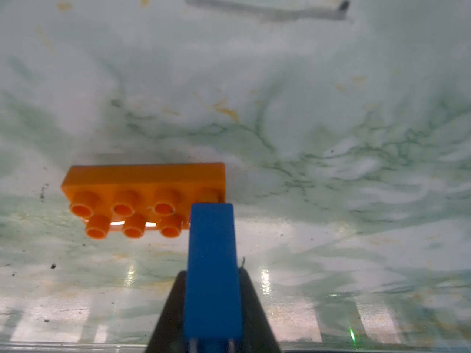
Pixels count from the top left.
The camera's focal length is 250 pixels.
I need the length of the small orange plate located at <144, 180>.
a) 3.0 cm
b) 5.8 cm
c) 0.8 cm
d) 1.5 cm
b
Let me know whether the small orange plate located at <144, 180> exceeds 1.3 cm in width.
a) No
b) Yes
b
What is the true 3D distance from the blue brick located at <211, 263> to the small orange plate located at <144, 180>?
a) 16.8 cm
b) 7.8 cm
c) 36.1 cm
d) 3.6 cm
d
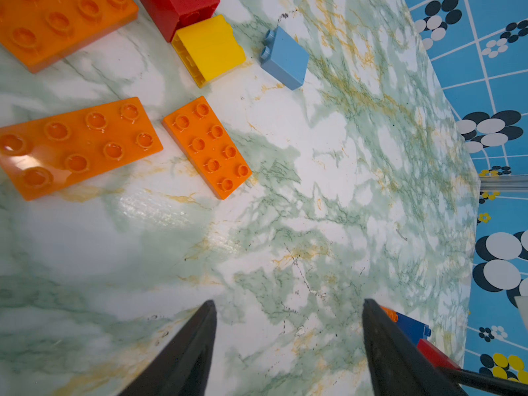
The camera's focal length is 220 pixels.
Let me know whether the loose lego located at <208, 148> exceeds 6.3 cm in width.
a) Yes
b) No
b
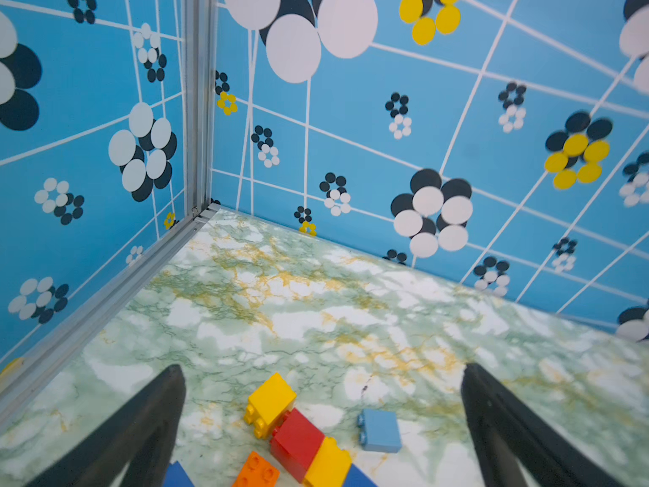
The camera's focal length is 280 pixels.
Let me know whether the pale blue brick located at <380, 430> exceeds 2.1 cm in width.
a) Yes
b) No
a
